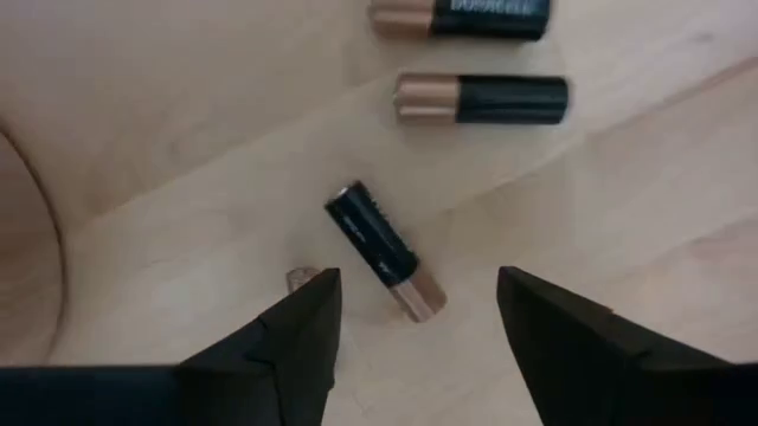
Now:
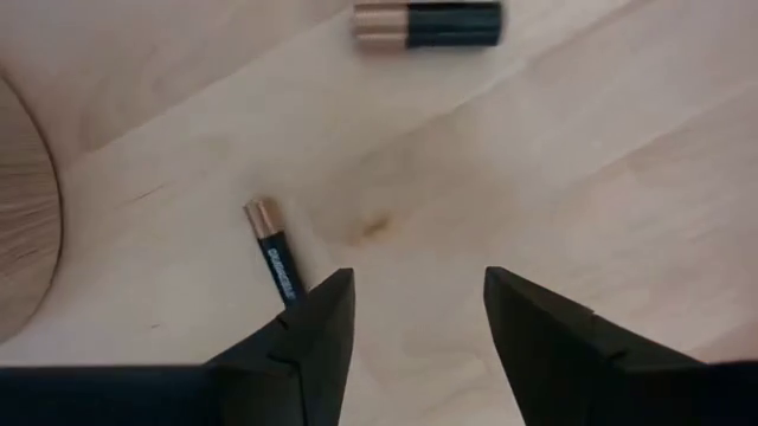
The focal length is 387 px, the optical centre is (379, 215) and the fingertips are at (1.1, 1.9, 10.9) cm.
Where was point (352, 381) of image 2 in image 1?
out of view
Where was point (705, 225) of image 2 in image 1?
out of view
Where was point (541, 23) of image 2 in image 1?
[610, 95]
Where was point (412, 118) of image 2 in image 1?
[456, 196]
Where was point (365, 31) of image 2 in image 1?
[409, 104]
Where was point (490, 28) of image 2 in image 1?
[555, 106]
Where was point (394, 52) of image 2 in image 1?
[442, 126]
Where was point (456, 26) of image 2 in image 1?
[515, 102]
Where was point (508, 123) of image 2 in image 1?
[563, 203]
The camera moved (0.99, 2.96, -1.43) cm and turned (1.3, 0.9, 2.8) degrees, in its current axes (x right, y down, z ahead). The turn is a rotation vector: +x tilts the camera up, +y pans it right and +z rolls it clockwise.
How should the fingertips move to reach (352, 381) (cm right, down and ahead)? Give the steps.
Match in image 1: out of view, so can't triangulate
Depth ≈ 15.6 cm
Right of the camera = (x − centre x) × depth / focal length = (352 − 379) × 15.6 / 387 = -1.1 cm
Down from the camera = (y − centre y) × depth / focal length = (381 − 215) × 15.6 / 387 = 6.7 cm
From the fingertips = (right, down, depth) − fingertips = (-1.1, 6.7, 15.6) − (1.1, 1.9, 10.9) = (-2.2, 4.8, 4.7) cm
Between the fingers? no
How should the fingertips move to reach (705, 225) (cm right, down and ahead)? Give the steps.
Match in image 1: out of view, so can't triangulate
Depth ≈ 15.1 cm
Right of the camera ≈ 12.9 cm
Down from the camera ≈ 0.4 cm
From the fingertips = (right, down, depth) − fingertips = (12.9, 0.4, 15.1) − (1.1, 1.9, 10.9) = (11.8, -1.5, 4.2) cm
Between the fingers? no
